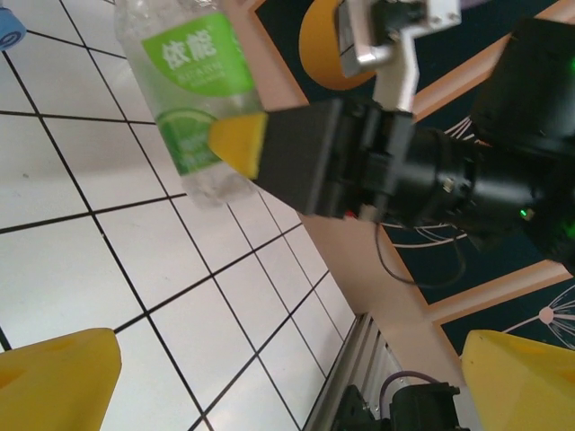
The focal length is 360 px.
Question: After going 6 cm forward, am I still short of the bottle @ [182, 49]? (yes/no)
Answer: Yes.

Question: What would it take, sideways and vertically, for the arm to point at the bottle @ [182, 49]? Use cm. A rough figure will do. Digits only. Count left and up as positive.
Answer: [5, 7]

